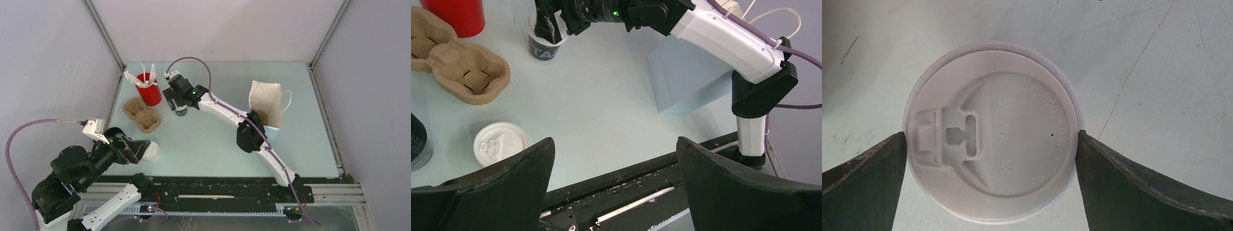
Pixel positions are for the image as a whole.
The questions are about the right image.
- I'm wondering whether the takeout coffee at (994,120) is less wide than 6 cm. True or false?
- false
- Work out how far the takeout coffee at (994,120) is from the camera's viewpoint. I need it in cm.
- That's 14.0 cm.
